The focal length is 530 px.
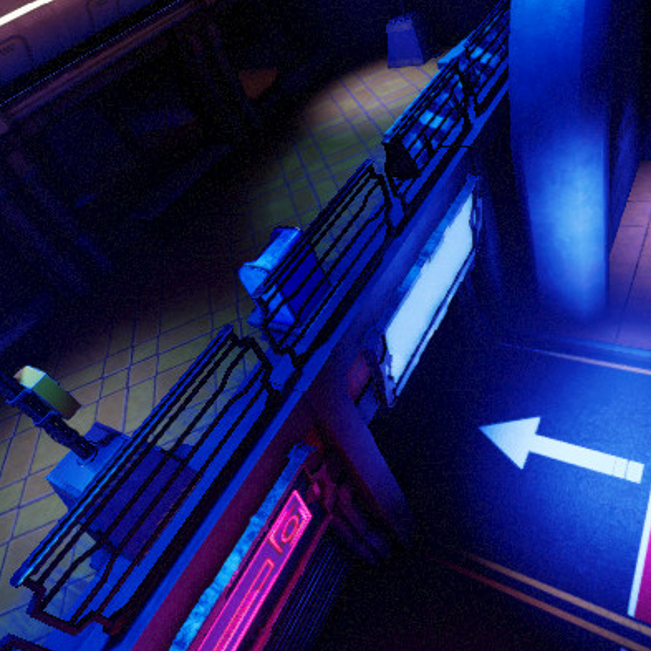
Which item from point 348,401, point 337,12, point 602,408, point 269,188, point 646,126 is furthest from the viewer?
point 337,12

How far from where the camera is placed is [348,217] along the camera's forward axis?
9.00m

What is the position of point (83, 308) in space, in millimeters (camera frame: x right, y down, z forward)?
(-4281, -342, 9972)

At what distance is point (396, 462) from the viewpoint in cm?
1034

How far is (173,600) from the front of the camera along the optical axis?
16.9 ft

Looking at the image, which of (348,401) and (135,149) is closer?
(348,401)

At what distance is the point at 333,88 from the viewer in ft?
44.3

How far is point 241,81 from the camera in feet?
42.0

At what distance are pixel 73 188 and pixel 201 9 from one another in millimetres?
4341

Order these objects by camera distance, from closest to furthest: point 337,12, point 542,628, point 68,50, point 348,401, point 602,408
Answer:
point 348,401, point 542,628, point 68,50, point 602,408, point 337,12

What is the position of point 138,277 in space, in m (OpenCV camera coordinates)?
(-3.38, -0.93, 10.08)

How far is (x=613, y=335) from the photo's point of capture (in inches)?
413

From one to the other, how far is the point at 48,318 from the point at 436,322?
698cm

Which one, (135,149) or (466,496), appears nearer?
(466,496)

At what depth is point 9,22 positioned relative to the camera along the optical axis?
25.6 feet

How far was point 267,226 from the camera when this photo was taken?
384 inches

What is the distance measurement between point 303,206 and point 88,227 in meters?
4.18

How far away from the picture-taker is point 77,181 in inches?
405

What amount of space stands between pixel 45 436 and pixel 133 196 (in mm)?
5385

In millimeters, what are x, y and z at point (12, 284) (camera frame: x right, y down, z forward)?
(-5398, -768, 9779)

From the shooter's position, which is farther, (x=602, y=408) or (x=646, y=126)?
(x=646, y=126)

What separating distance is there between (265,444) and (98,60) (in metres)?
7.43

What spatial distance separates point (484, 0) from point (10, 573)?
47.4ft
